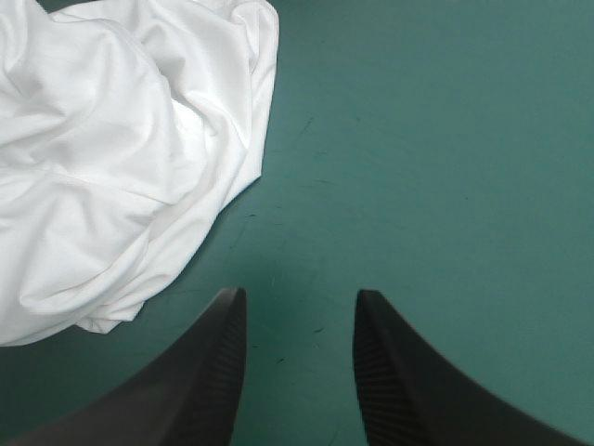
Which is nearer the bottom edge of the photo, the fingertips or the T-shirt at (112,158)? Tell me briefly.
The fingertips are closer to the bottom edge than the T-shirt at (112,158).
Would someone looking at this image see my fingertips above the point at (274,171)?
No.
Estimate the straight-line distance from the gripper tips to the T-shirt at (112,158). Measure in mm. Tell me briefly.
Distance from the claw tips to the T-shirt at (112,158) is estimated at 203 mm.
